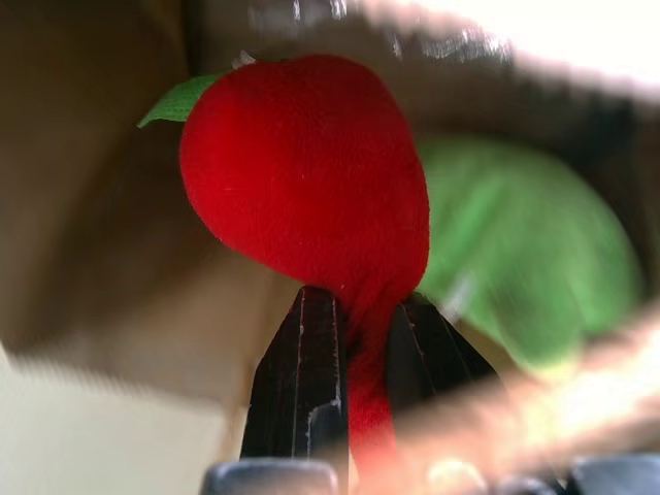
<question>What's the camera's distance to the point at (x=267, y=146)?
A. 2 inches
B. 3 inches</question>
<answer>B.</answer>
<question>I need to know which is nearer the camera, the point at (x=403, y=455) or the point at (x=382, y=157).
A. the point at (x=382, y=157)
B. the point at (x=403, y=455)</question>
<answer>B.</answer>
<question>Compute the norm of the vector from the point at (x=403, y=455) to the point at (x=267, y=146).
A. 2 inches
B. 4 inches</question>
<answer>A.</answer>
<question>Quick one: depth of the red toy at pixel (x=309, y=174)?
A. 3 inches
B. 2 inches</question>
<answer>A.</answer>
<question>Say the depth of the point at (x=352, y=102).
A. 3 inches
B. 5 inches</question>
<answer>A.</answer>
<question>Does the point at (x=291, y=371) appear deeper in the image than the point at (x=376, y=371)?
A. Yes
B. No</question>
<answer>B.</answer>
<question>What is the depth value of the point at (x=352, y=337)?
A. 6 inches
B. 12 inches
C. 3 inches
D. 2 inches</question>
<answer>C.</answer>
